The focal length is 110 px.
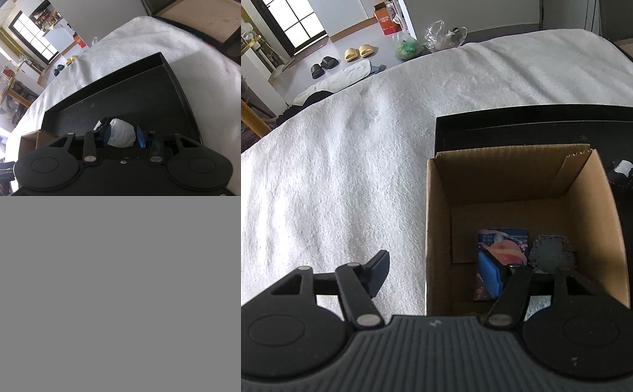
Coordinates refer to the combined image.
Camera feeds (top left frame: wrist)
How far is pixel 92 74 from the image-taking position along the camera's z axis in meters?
0.329

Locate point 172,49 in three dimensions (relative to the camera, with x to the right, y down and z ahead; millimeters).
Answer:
(112, -114, 219)

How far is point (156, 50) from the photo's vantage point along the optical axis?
242 millimetres

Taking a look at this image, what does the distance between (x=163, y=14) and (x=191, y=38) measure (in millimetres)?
240

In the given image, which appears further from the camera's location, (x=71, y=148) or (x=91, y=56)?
(x=91, y=56)

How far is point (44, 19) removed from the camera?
5.074 feet

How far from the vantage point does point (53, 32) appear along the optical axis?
1664 mm

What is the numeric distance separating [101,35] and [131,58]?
1.150m

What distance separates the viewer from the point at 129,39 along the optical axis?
32.0 centimetres

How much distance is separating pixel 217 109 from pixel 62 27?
2564 mm

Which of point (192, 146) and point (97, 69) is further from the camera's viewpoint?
point (97, 69)

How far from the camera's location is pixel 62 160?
51 millimetres

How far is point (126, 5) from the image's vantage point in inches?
38.24

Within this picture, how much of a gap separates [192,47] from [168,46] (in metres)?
0.059

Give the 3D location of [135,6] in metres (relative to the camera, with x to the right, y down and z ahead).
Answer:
(0.141, -1.136, 1.003)

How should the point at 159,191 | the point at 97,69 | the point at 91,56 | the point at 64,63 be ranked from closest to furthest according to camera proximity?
the point at 159,191 → the point at 97,69 → the point at 91,56 → the point at 64,63

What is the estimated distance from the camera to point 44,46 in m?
2.118
